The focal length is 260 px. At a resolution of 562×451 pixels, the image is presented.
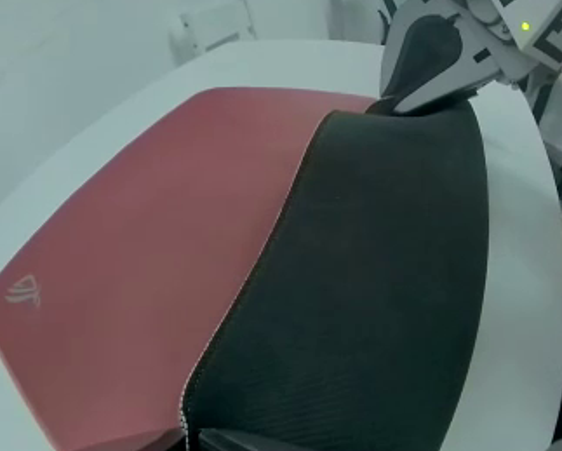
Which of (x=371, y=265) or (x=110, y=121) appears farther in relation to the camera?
(x=110, y=121)

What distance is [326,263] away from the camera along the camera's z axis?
14.6 cm

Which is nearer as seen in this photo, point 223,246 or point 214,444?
point 214,444

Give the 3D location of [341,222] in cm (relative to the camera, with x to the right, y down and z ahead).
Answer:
(3.5, -0.3, 16.4)

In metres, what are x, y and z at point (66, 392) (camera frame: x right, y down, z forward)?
(-0.114, 0.088, 0.091)

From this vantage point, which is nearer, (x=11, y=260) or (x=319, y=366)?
(x=319, y=366)

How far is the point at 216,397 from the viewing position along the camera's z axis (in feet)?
0.322

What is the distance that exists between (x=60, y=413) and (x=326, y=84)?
42.9 cm

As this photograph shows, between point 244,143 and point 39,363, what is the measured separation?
245 millimetres

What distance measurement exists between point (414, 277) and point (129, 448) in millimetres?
160

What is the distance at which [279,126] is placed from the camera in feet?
0.881

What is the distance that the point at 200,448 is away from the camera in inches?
2.94

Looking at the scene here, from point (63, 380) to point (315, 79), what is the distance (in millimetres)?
433

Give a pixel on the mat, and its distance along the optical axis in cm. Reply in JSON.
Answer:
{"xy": [147, 265], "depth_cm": 15.4}

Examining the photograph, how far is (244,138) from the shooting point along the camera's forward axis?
25.8cm

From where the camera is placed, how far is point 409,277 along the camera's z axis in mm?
148

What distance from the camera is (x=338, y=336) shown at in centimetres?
12.3

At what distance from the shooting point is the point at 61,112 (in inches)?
17.21
